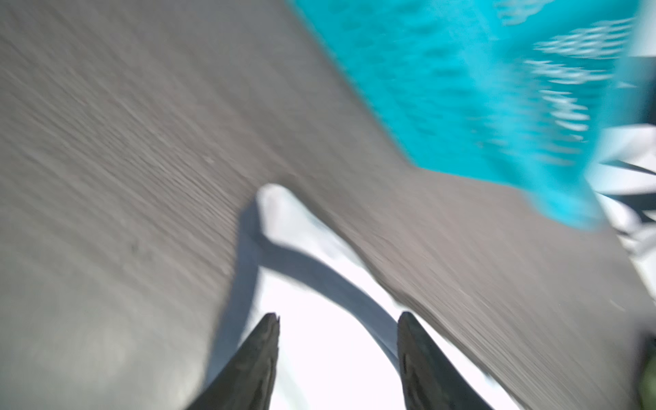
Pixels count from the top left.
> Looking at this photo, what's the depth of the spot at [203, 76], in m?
I'd estimate 0.145 metres.
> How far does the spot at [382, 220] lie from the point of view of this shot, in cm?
I'd estimate 19.6 centimetres.
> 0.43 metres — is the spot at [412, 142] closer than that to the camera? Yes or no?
Yes
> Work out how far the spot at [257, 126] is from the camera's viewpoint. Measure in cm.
Roughly 15.7 centimetres.
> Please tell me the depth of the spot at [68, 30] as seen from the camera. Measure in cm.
Around 12.0 centimetres.
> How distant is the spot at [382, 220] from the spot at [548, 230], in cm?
I get 27.7 centimetres.
